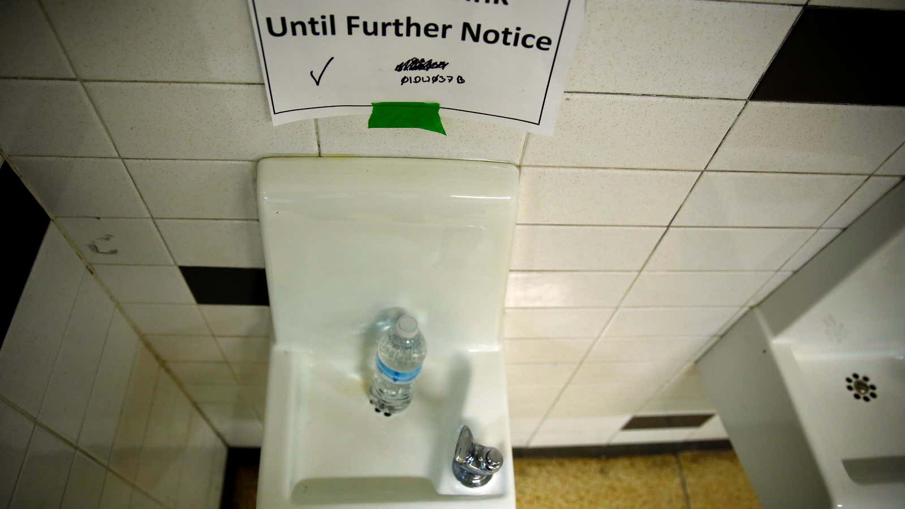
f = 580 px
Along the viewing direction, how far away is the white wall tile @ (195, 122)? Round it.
I'd say 22 inches.

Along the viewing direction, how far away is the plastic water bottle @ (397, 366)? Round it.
I'd say 27 inches.

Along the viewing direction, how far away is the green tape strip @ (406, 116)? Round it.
I'd say 22 inches.

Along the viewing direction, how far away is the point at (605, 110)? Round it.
I'd say 22 inches.

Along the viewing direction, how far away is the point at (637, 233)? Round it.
I'd say 28 inches.

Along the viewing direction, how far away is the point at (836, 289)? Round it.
I'd say 29 inches.

